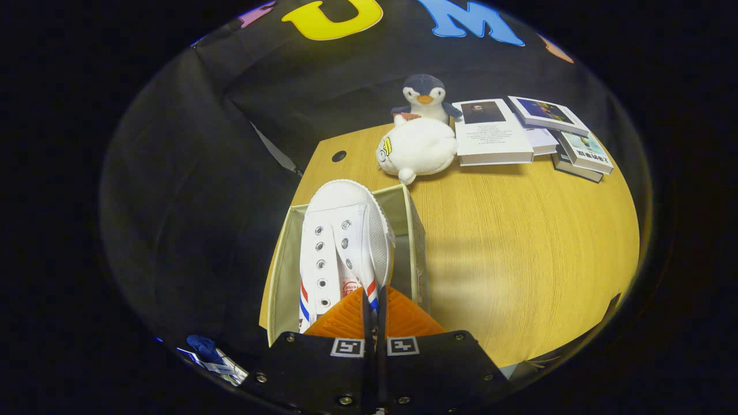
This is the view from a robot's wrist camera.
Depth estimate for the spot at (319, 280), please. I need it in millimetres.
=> 139
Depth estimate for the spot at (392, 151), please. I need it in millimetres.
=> 404
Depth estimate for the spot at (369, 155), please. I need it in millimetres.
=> 570
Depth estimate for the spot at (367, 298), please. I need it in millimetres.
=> 123
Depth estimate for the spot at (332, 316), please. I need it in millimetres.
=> 96
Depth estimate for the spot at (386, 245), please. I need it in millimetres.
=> 149
